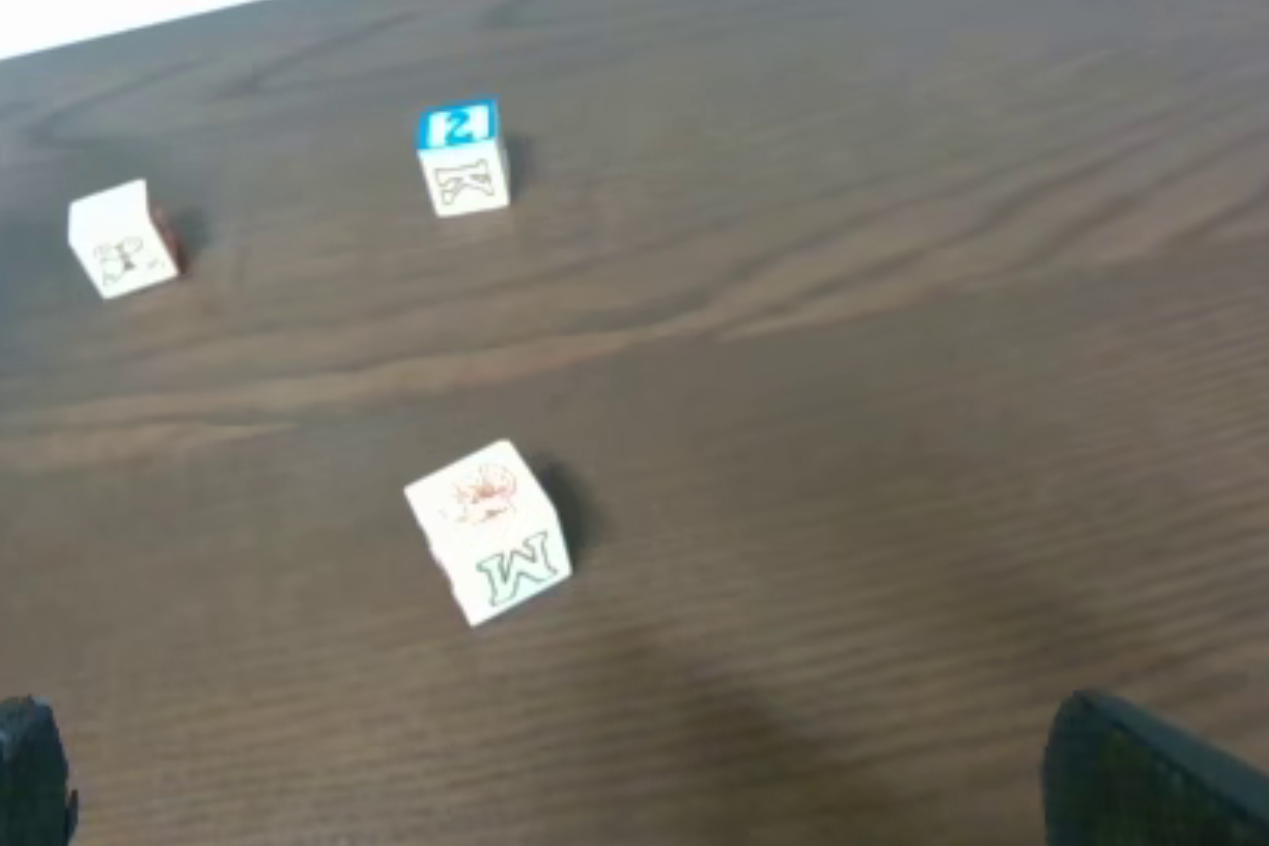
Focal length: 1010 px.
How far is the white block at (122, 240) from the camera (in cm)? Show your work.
Real span ≈ 3.8 cm
Edge pixels: (106, 190), (138, 288)
Span in the image = √((138 - 106)² + (288 - 190)²) = 103 px
Distance = focal length × real span / span in the image = 1010 × 3.8 / 103 = 37.3 cm
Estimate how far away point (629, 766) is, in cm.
23.1
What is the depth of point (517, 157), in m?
0.411
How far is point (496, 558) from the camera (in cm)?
25.1
